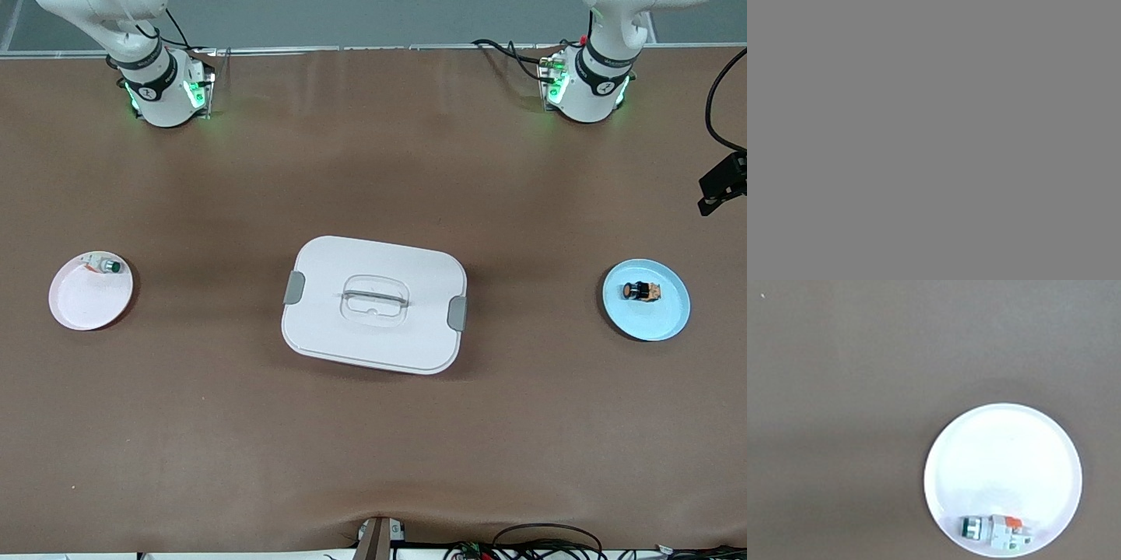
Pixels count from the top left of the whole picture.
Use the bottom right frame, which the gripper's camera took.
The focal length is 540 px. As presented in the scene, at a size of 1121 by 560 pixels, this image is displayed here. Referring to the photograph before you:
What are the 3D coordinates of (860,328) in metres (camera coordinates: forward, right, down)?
(0.637, -0.086, -0.109)

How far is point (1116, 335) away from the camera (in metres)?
0.625

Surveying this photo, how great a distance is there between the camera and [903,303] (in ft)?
2.073

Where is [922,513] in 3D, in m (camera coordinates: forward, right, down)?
(0.658, -0.014, 0.113)

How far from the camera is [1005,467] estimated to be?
644 mm

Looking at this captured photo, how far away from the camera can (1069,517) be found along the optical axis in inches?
25.06

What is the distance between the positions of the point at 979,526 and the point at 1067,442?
14.2 centimetres

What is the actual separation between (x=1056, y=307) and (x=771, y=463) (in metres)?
0.387

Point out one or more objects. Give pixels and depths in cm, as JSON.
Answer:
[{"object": "pale pink plate", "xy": [1002, 454], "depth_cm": 64.2}]

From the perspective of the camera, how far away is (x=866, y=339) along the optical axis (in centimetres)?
63.8

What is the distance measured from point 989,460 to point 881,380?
6.25 inches

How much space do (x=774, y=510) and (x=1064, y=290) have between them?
1.432 feet

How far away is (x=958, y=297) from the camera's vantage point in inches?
24.73

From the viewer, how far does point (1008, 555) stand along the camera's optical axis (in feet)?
2.071

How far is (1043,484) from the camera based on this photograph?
64.3cm
